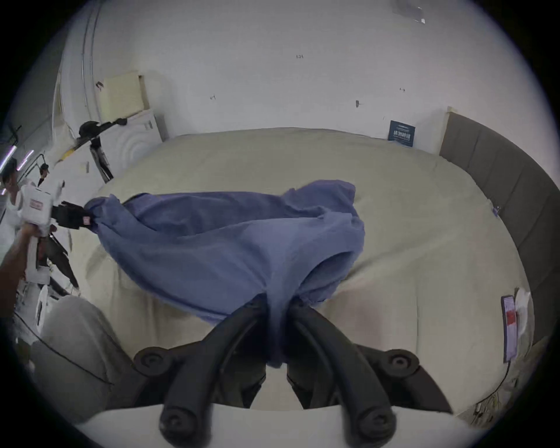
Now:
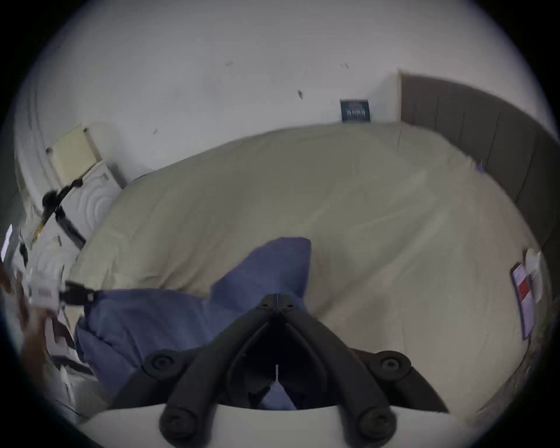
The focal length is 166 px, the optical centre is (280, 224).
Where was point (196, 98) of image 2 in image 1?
[261, 79]
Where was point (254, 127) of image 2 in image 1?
[307, 121]
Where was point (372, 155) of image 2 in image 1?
[410, 173]
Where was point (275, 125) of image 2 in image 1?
[327, 125]
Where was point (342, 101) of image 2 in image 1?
[392, 122]
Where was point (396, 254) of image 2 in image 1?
[418, 244]
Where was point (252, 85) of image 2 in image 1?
[316, 83]
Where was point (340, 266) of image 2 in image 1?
[378, 239]
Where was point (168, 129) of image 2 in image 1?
[225, 99]
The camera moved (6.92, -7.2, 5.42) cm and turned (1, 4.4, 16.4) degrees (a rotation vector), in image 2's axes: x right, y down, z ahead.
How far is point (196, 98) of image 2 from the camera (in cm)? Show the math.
Same point in image 1: (261, 79)
Lens distortion: too large to triangulate
Depth ≈ 70.4 cm
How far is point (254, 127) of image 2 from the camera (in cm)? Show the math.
Same point in image 1: (307, 121)
Lens distortion: too large to triangulate
Depth ≈ 85.3 cm
